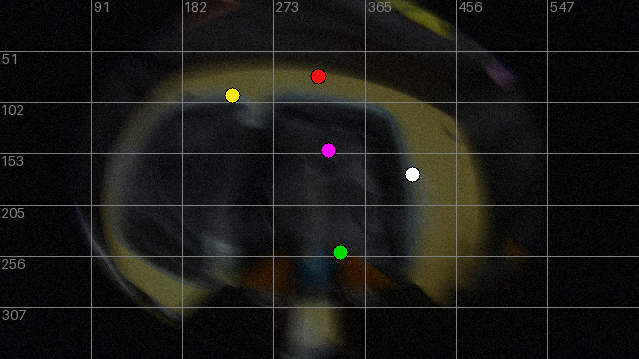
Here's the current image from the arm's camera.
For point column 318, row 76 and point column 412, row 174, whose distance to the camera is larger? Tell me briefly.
Probably point column 318, row 76.
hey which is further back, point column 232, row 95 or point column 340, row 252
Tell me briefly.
Point column 232, row 95 sits farther back.
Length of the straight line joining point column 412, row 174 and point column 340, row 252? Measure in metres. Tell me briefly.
0.152 m or so.
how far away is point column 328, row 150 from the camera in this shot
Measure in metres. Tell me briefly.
Its depth is about 0.252 m.
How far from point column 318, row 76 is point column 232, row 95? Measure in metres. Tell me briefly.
Roughly 0.263 m.
